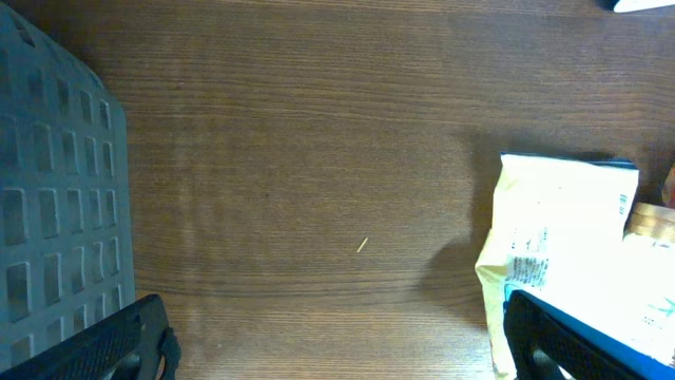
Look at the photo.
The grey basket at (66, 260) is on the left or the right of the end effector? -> left
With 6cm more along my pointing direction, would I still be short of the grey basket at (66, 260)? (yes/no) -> yes
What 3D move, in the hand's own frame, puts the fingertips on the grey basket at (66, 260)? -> left 16.2cm / down 5.4cm / forward 9.2cm
